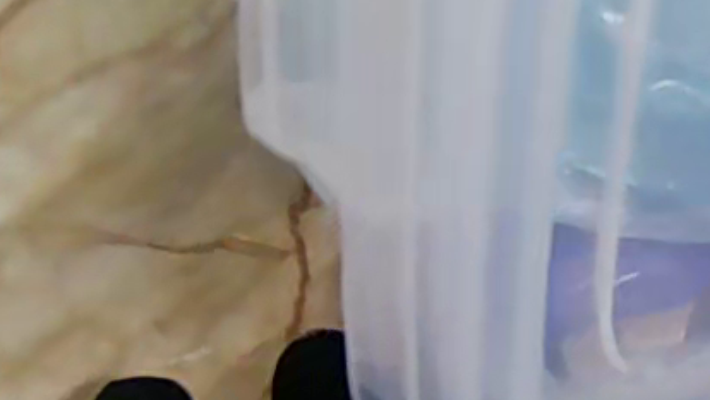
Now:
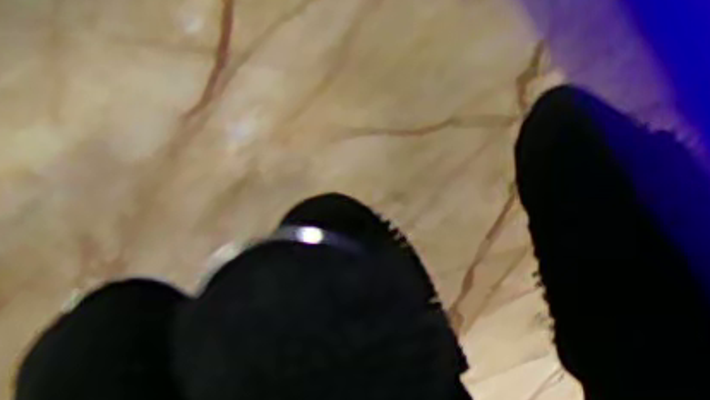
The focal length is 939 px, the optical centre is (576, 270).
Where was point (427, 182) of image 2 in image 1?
[192, 307]
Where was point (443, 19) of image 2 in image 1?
[206, 131]
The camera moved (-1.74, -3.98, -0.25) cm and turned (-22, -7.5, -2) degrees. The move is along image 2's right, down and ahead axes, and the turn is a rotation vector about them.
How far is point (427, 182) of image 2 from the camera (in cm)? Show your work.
In image 1: (192, 307)
Lens distortion: small
Without the rotation = (192, 307) rotated by (22, 7.5, 2) degrees = (316, -73)
Parallax in y = -73 - 182 = -255 px
Pixels from centre = -73 - 270 = -343 px
Depth = (focal length * move down - pixels from centre * move ahead) / parallax = (939 * (-3.98) - (-343) * (-0.25)) / (-255) = (-3737.22 - 85.75) / (-255) = -3822.97 / (-255) = 15.0 cm
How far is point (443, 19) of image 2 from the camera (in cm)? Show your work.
In image 1: (206, 131)
Lens distortion: small
Without the rotation = (206, 131) rotated by (22, 7.5, 2) degrees = (313, -278)
Parallax in y = -278 - 19 = -297 px
Pixels from centre = -278 - 270 = -548 px
Depth = (focal length * move down - pixels from centre * move ahead) / parallax = (939 * (-3.98) - (-548) * (-0.25)) / (-297) = (-3737.22 - 137) / (-297) = -3874.22 / (-297) = 13.0 cm
